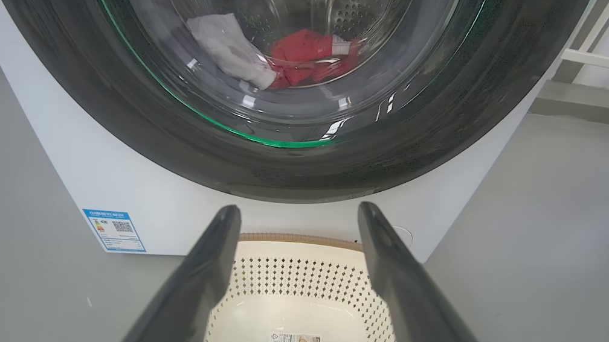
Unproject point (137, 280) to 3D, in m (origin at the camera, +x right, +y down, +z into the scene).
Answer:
(-0.295, 0.194, 0.511)

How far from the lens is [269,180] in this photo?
0.354 meters

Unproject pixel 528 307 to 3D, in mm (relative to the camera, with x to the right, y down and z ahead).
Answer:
(439, 268, 544)

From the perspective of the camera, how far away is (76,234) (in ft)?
1.859

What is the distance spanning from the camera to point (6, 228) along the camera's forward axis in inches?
21.99

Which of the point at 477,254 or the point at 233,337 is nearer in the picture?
the point at 233,337

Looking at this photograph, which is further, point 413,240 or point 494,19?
point 413,240

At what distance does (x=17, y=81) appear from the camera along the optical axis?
31.1 centimetres

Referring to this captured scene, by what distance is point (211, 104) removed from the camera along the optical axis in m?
0.334

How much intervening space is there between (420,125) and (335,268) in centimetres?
26.8

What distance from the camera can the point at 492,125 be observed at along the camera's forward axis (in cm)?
30.2

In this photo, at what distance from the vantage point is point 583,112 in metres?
1.218

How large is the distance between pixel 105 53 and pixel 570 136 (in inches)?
59.52

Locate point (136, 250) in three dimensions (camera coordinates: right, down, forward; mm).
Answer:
(-296, 140, 513)

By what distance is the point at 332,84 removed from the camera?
0.387 meters

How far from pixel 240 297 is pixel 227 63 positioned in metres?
0.374

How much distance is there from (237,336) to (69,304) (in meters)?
0.286

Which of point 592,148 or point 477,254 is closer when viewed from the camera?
point 477,254

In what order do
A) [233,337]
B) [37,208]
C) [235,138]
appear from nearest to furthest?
1. [235,138]
2. [233,337]
3. [37,208]

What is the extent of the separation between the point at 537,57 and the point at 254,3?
31.4 cm

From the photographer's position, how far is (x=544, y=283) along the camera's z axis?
1.943 ft

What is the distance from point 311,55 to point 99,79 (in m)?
0.243

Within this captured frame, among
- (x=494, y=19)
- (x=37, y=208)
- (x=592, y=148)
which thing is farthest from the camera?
(x=592, y=148)
